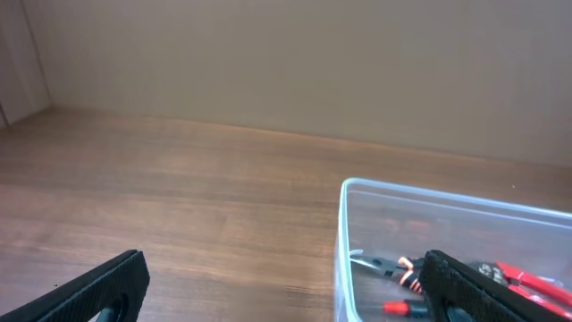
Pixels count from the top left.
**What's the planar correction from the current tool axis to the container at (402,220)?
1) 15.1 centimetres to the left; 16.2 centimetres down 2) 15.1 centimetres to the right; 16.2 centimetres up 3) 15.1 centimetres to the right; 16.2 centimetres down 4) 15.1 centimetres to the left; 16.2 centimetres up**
3)

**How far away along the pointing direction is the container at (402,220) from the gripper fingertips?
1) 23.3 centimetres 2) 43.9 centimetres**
1)

